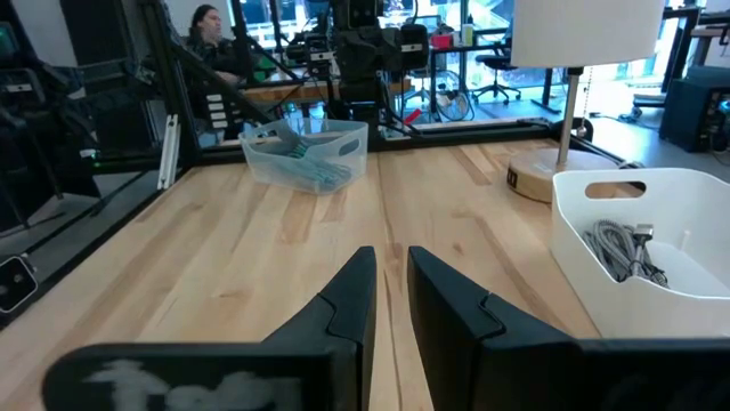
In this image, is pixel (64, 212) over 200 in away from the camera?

no

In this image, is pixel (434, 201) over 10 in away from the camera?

yes

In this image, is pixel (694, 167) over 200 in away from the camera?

no

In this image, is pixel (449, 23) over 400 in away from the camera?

no

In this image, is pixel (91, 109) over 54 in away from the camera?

no

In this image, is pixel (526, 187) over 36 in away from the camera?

no

